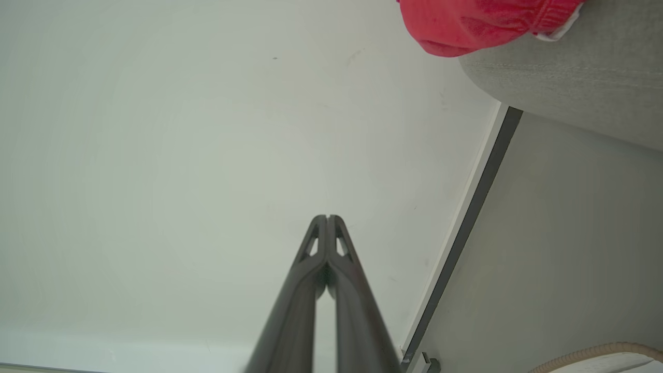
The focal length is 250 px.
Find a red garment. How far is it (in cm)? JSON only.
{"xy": [454, 26], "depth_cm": 17.8}
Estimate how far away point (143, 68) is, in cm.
51.8
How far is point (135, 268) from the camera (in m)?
0.777
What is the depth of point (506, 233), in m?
0.639
